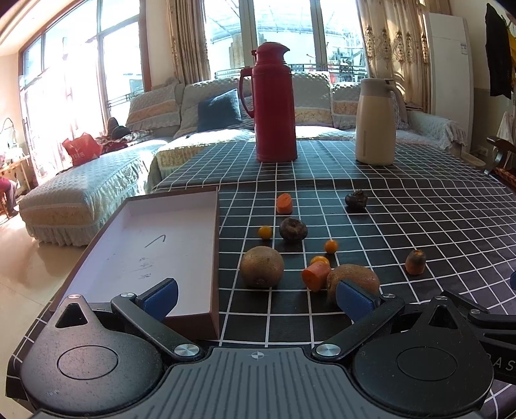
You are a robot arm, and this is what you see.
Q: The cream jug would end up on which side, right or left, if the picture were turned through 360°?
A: right
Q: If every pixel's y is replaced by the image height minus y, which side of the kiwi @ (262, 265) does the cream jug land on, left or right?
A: right
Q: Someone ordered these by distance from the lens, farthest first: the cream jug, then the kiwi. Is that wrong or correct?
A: correct
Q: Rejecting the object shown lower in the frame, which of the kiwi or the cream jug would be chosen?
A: the cream jug
